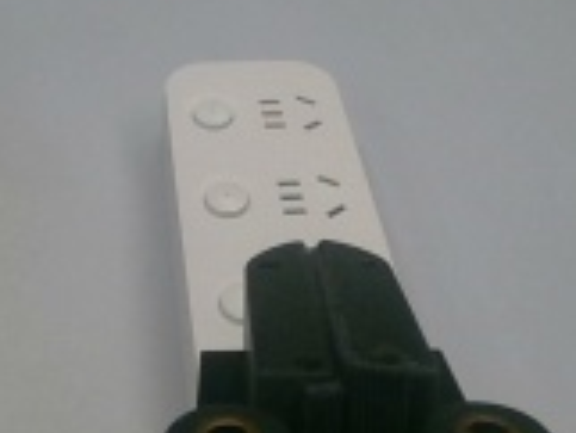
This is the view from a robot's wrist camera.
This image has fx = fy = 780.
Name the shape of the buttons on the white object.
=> Round, like discs
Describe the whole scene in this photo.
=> A white power strip with round buttons and slotted sockets lies on a plain grey surface. The dark jaws of a gripper reach in from the bottom edge and cover part of the strip.
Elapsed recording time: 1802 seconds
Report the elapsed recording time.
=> The elapsed recording time is 1802 seconds.
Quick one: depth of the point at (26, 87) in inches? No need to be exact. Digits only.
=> 13
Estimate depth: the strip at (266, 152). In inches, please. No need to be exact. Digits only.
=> 11
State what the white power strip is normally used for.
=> It is used to supply electricity to several plugged-in devices at once.
